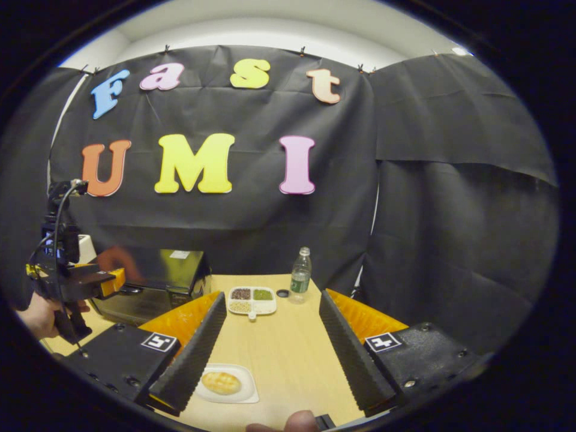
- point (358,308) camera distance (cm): 11
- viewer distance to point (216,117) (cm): 73
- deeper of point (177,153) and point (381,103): point (381,103)
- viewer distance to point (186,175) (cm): 72
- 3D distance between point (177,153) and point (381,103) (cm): 118
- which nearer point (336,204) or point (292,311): point (292,311)
